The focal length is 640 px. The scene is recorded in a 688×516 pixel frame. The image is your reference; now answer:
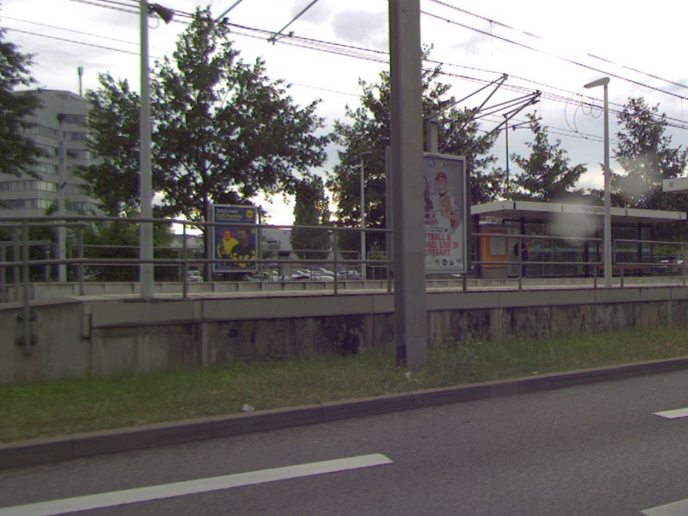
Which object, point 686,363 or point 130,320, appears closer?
point 130,320

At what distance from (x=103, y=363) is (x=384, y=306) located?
369 centimetres

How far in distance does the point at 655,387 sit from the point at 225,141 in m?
24.9

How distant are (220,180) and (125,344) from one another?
84.5 ft

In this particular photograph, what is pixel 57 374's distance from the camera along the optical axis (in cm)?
728

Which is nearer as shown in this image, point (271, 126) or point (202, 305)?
point (202, 305)

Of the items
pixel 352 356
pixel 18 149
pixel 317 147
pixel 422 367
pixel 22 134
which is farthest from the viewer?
pixel 317 147

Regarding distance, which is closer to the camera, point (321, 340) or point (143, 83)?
point (143, 83)

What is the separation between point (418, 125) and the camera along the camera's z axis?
8.01 metres

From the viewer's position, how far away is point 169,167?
31.1m

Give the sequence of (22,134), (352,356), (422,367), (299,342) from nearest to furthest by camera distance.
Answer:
(422,367) < (352,356) < (299,342) < (22,134)

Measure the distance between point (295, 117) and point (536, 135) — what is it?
21136 mm

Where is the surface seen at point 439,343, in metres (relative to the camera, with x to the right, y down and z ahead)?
(1.34, 1.15, 8.83)

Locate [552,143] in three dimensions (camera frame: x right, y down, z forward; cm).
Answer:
(1494, -793, 4407)

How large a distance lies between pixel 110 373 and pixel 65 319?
0.80m

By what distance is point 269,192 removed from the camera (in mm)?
34536

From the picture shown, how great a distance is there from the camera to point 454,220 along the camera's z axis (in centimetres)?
1018

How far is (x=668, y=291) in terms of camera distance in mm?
12570

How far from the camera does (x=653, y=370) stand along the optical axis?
7940 millimetres

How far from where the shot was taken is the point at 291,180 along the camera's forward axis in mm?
32837

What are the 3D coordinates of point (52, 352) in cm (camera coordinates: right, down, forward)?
(-301, 96, 736)

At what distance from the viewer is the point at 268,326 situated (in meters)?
8.60

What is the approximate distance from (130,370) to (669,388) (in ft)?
19.6
